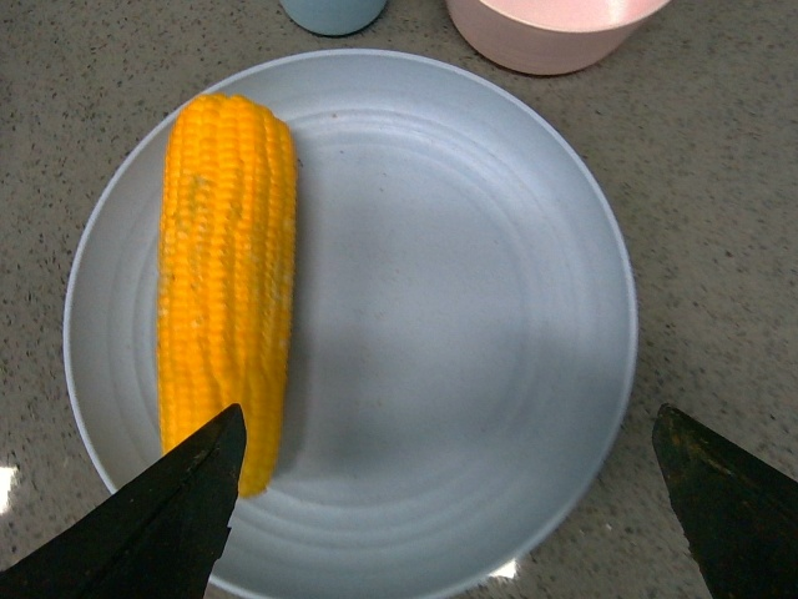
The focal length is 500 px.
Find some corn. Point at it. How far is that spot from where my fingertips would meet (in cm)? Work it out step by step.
Where the fingertips would meet: at (438, 417), depth ≈ 10.0 cm
Corn: at (228, 212), depth ≈ 17.8 cm
Forward = object depth - fingertip depth = 17.8 - 10.0 = 7.8 cm
Right of the fingertips ≈ -6.9 cm
Down from the fingertips ≈ -5.6 cm
Straight-line distance = √(forward² + right² + down²) = √(7.8² + (-6.9)² + (-5.6)²) = 11.8 cm
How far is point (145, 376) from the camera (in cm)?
20.3
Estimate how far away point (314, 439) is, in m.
0.204
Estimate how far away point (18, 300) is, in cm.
22.1
